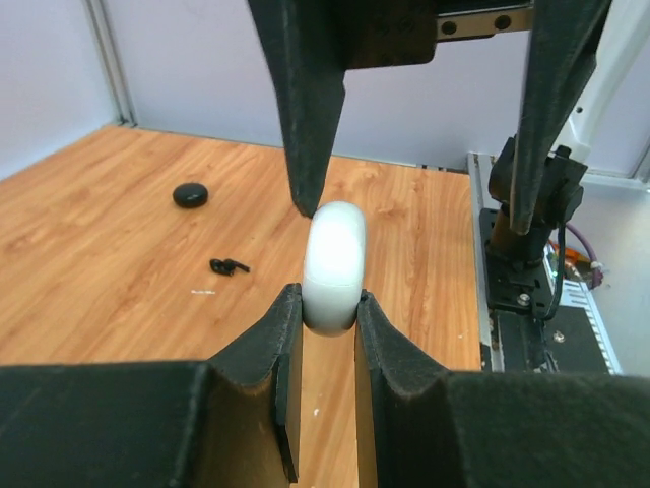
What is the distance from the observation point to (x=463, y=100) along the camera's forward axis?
702 mm

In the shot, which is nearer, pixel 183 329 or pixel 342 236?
pixel 342 236

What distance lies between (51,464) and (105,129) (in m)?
0.89

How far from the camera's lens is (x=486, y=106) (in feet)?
2.30

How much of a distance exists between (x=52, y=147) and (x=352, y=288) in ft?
2.63

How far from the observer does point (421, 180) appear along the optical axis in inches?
25.74

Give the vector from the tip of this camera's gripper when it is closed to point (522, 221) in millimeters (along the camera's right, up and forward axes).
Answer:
(59, 27, -29)

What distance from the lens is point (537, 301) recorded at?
429 mm

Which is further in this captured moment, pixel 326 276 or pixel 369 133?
pixel 369 133

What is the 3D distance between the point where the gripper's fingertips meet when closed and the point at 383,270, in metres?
0.33

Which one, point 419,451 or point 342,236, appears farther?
point 342,236

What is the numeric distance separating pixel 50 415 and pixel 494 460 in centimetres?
3.5

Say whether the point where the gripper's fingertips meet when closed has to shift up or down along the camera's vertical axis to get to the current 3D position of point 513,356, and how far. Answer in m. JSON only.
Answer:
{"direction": "down", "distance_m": 0.086}

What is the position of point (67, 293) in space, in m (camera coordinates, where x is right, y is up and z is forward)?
(-0.285, -0.049, 0.423)

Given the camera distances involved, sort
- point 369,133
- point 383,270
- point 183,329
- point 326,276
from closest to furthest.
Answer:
point 326,276, point 183,329, point 383,270, point 369,133

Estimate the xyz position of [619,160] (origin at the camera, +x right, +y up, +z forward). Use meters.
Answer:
(0.504, 0.153, 0.687)

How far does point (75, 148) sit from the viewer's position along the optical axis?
27.66 inches

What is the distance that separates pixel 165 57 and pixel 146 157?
238 millimetres

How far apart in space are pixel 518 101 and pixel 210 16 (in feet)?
1.87

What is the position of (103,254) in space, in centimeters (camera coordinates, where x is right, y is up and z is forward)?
(-27.7, -0.9, 47.7)

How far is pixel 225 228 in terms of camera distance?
529 mm

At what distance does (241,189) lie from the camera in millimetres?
610

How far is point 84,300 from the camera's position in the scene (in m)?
0.42

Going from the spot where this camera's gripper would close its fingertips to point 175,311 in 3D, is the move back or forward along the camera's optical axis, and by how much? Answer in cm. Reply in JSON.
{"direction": "forward", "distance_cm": 26.0}

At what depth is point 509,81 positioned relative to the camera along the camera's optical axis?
0.67 metres

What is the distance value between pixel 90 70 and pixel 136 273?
1.811 ft

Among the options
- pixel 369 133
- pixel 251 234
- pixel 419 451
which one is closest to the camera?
pixel 419 451
